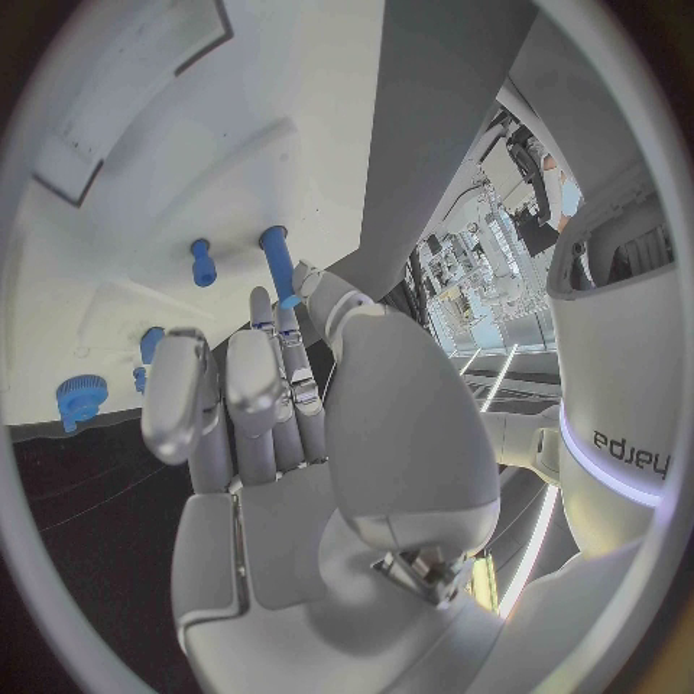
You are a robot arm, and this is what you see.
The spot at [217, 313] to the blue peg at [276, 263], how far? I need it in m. Roughly 0.095 m
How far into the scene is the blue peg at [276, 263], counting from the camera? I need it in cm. Roughly 12.0 cm
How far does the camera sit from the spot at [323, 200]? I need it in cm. Roughly 13.3 cm
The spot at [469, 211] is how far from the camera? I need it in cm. Roughly 224.3 cm
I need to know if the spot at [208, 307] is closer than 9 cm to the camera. Nope
